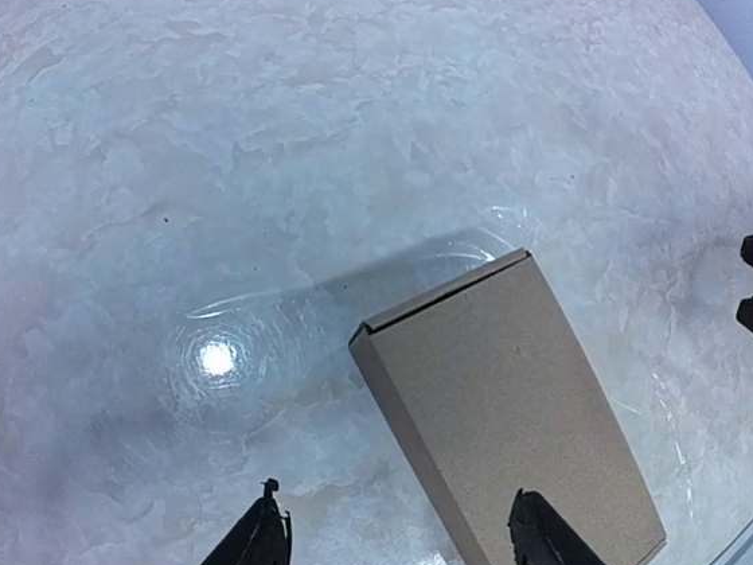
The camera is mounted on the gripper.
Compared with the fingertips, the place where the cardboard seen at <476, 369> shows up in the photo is higher.
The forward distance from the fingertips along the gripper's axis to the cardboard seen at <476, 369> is 104 millimetres.
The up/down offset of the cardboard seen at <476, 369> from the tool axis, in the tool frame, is 37 millimetres down.
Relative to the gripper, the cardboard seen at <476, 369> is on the right.
